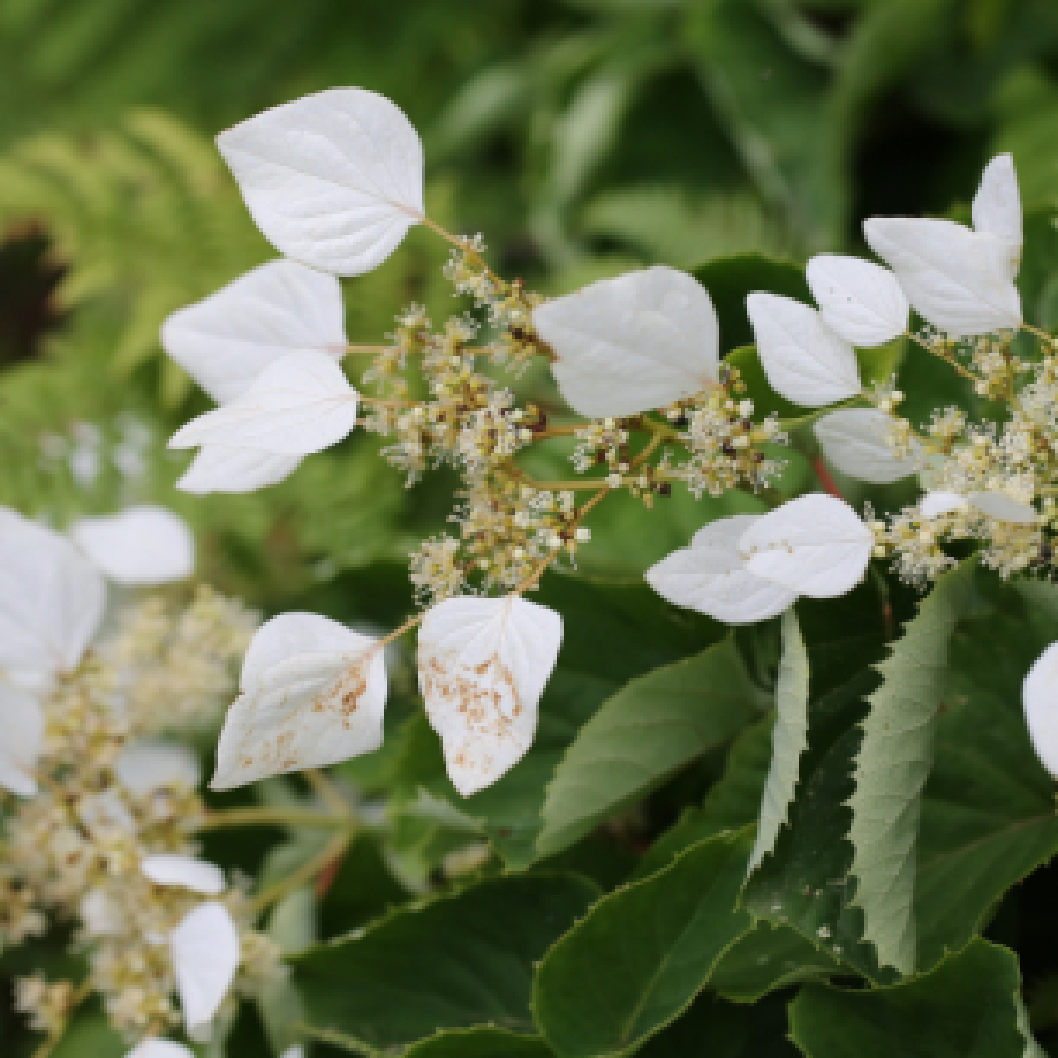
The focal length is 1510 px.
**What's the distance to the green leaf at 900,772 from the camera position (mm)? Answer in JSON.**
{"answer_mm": 243}

